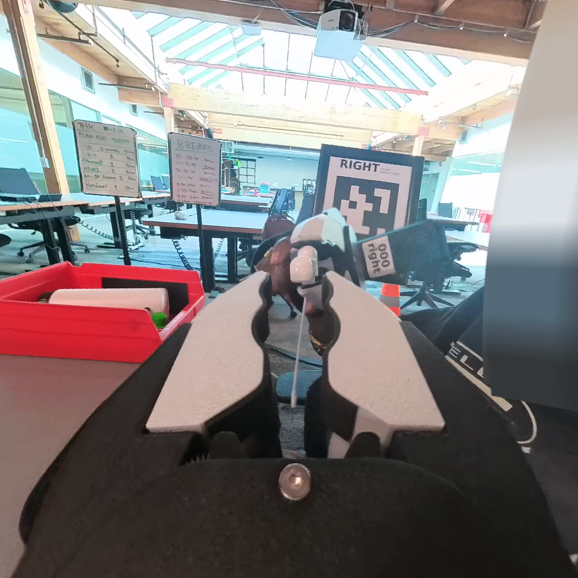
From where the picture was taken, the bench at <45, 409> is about 34.9cm away.
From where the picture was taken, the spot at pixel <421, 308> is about 265.6cm away.
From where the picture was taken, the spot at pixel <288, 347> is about 187.0cm away.
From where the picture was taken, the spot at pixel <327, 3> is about 296.8cm away.
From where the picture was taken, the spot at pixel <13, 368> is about 41.9cm away.
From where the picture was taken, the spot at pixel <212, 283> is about 199.9cm away.
